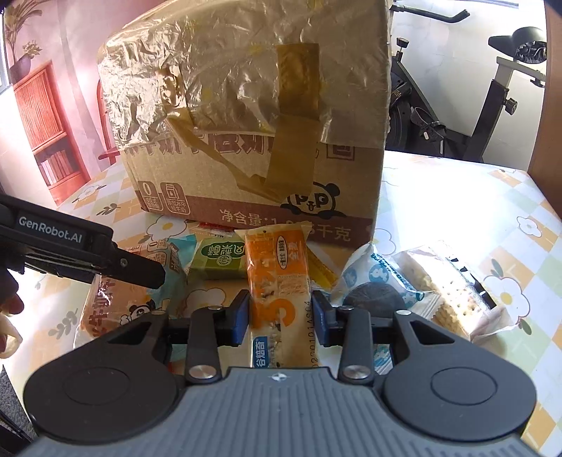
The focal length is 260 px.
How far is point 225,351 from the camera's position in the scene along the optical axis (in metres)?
0.167

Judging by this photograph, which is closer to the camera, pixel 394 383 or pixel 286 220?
pixel 394 383

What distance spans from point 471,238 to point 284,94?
226mm

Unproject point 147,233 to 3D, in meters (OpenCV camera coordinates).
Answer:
(-0.158, 0.002, 0.289)

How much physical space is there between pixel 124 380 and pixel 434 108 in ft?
4.743

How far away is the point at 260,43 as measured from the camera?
0.142 meters

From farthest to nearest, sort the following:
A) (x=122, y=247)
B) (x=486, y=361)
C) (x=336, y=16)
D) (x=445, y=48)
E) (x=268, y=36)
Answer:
(x=445, y=48) > (x=122, y=247) > (x=268, y=36) > (x=336, y=16) > (x=486, y=361)

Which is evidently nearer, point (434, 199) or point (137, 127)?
point (137, 127)

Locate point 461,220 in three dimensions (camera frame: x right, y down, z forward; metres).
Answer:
(0.203, -0.012, 0.241)

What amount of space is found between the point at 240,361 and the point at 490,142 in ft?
4.006

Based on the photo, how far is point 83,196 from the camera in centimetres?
42.0

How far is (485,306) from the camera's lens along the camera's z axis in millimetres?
136

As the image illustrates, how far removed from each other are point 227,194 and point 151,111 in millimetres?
112

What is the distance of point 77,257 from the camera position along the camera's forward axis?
0.094 m

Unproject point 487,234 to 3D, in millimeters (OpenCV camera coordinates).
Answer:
(225, 3, 218)

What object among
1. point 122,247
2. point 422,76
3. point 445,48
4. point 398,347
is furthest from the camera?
point 422,76

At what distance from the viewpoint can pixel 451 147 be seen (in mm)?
790

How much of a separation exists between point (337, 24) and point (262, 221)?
17.9 centimetres

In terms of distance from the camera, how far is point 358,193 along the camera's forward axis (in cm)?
19.1

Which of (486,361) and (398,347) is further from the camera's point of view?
(398,347)

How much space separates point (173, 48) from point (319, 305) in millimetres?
210

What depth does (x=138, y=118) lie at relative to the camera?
217 mm

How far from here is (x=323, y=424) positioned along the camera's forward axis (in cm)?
4.0
